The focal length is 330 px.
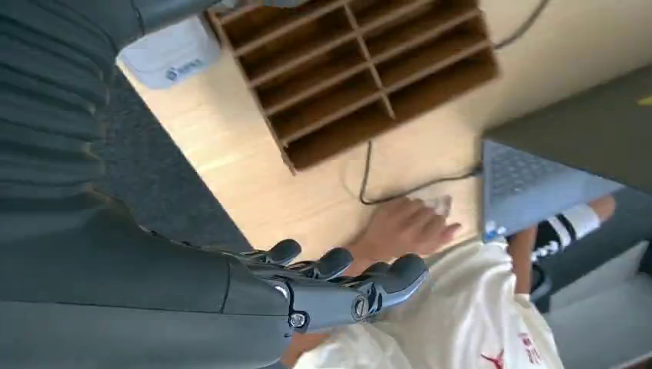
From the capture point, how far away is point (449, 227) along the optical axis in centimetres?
53.8

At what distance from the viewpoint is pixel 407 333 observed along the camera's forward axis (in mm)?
643

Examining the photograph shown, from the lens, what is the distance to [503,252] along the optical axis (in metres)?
0.763

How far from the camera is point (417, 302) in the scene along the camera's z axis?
0.690 m

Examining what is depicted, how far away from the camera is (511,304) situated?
69.2cm
